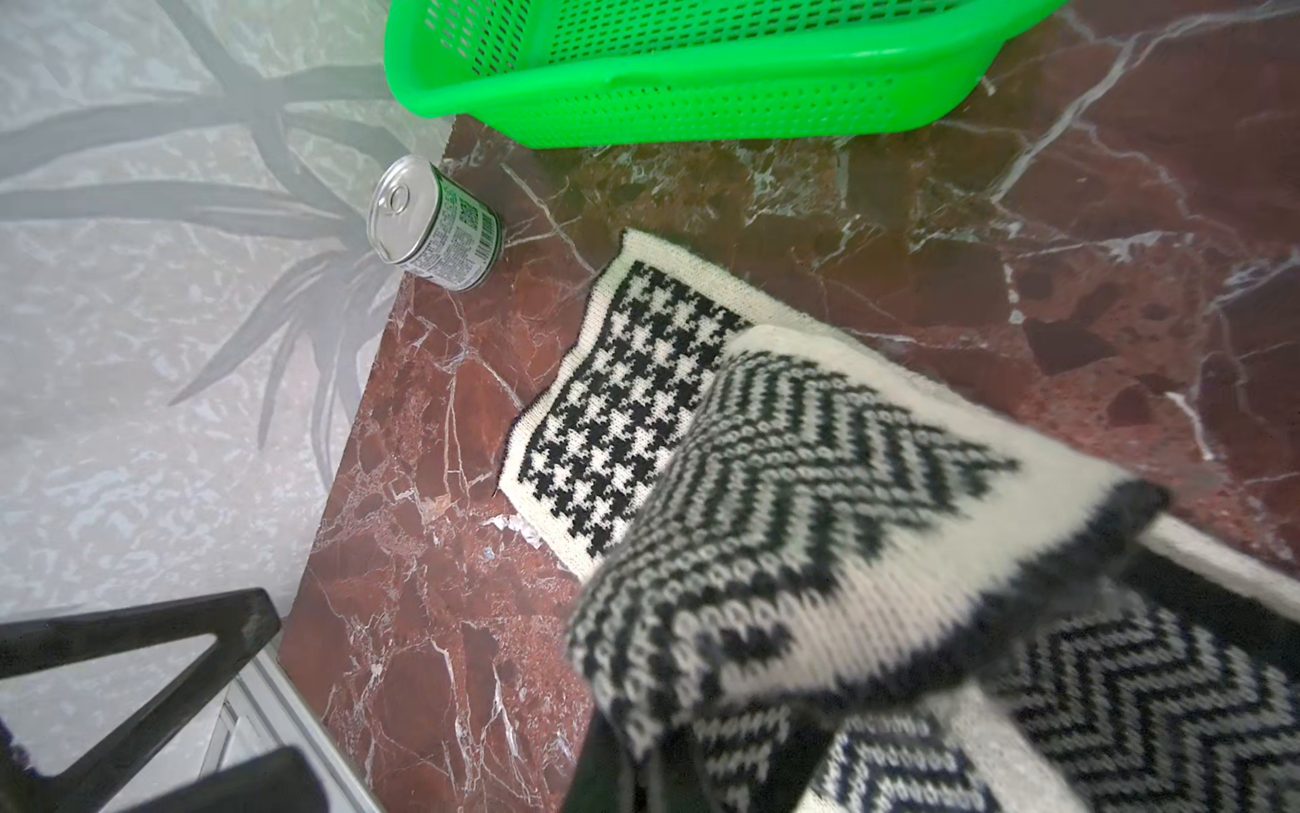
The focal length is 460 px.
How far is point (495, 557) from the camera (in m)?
0.329
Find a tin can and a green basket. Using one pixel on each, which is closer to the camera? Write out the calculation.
Tin can: at (430, 230), depth ≈ 31.4 cm
Green basket: at (566, 72), depth ≈ 21.9 cm
Compare the depths: 21.9 < 31.4
Answer: green basket
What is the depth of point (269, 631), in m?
0.148
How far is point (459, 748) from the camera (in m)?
0.322
